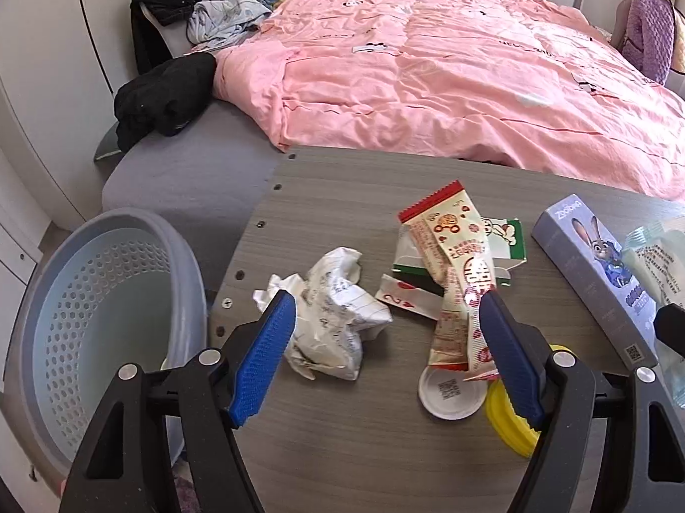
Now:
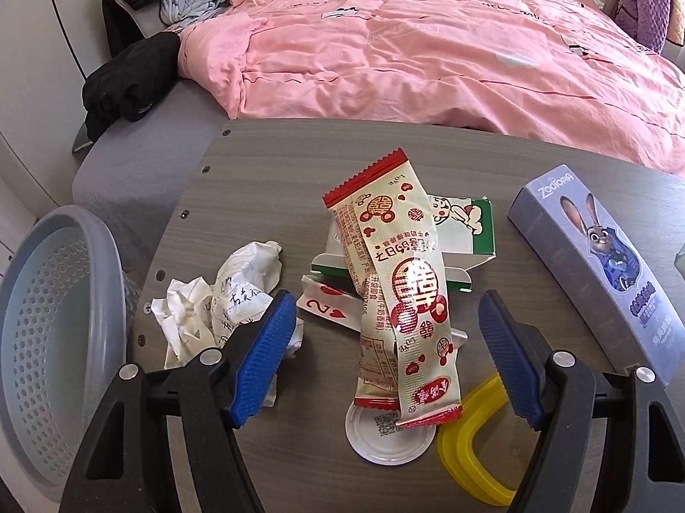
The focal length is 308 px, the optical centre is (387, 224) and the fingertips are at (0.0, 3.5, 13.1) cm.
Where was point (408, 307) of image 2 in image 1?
[474, 289]
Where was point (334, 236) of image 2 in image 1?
[407, 245]
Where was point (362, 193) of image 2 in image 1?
[431, 212]
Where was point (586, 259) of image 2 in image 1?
[592, 264]
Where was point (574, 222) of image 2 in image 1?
[582, 237]
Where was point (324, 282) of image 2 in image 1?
[401, 279]
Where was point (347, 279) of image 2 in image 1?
[423, 275]
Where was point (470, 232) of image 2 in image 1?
[507, 243]
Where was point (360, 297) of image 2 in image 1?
[434, 287]
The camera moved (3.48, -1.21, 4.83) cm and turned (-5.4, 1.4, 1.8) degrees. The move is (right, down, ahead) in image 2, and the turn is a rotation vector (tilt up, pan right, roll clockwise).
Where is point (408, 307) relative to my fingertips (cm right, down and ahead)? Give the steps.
In image 1: (474, 289)
Lens distortion: too large to triangulate
Estimated depth ≈ 10.9 cm
Right of the camera = (x - centre x) * depth / focal length = (408 - 387) * 10.9 / 308 = 0.7 cm
Down from the camera = (y - centre y) * depth / focal length = (307 - 224) * 10.9 / 308 = 2.9 cm
Offset = (right, down, depth) - fingertips = (0.7, 2.9, 10.9) - (0.0, 3.5, 13.1) = (0.7, -0.6, -2.2) cm
Between the fingers? maybe
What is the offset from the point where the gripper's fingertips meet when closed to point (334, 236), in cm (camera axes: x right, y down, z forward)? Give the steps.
In image 1: (407, 245)
Lens distortion: small
Without the rotation = (407, 245) rotated by (5.4, -1.4, -1.8) degrees = (400, 215)
Disparity in x = 400 - 334 = 66 px
Pixels from centre = 400 - 387 = 13 px
Depth = (focal length * move right - pixels from centre * move ahead) / disparity = (308 * 3.48 - 13 * 4.83) / 66 = (1071.84 - 62.79) / 66 = 1009.05 / 66 = 15.3 cm
Right of the camera = (x - centre x) * depth / focal length = (334 - 387) * 15.3 / 308 = -2.6 cm
Down from the camera = (y - centre y) * depth / focal length = (236 - 224) * 15.3 / 308 = 0.6 cm
Offset = (right, down, depth) - fingertips = (-2.6, 0.6, 15.3) - (0.0, 3.5, 13.1) = (-2.6, -2.9, 2.2) cm
Between the fingers? no
